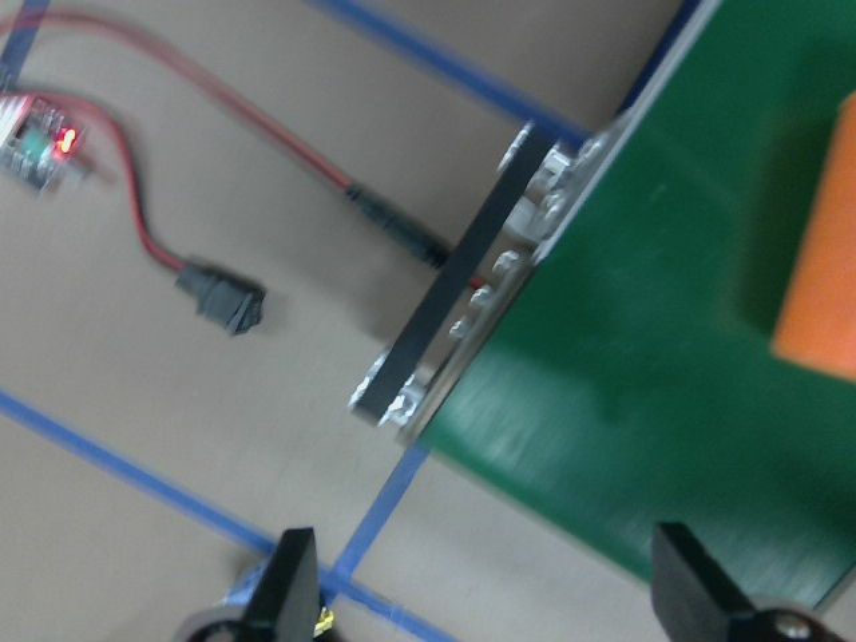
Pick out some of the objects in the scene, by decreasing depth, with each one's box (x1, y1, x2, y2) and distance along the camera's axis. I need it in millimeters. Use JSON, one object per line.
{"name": "black connector", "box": [345, 183, 449, 269], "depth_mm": 268}
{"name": "black connector", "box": [177, 262, 265, 334], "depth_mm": 267}
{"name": "small circuit board", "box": [0, 94, 82, 191], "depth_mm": 267}
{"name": "red black wire", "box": [0, 8, 356, 270], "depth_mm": 264}
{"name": "green board", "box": [423, 0, 856, 603], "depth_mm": 208}
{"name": "orange block", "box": [772, 94, 856, 380], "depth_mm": 196}

